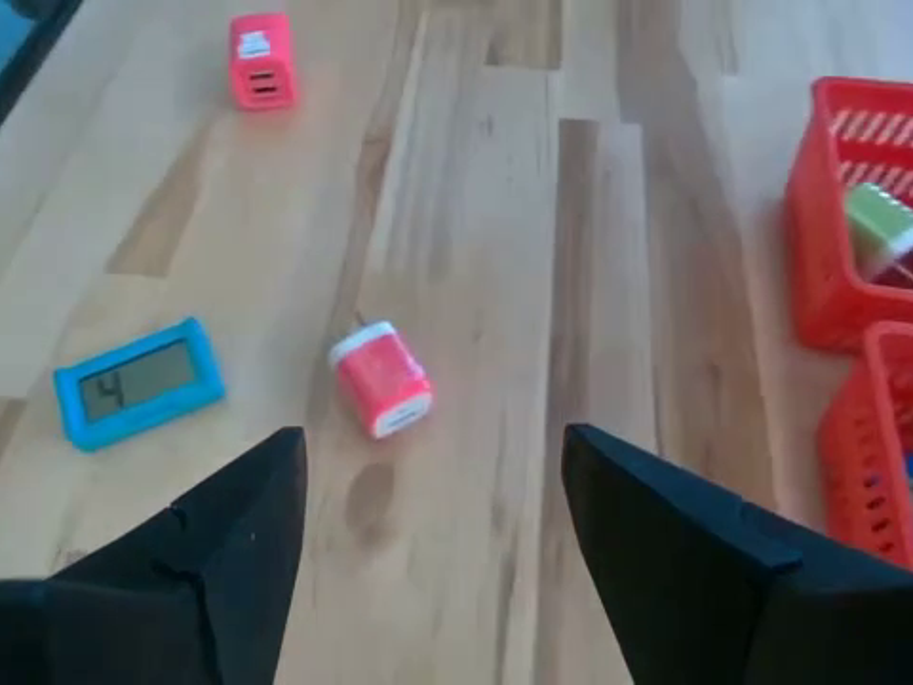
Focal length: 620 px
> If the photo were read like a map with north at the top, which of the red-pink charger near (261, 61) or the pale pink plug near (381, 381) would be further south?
The pale pink plug
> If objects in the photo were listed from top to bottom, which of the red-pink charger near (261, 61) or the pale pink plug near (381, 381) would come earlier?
The red-pink charger
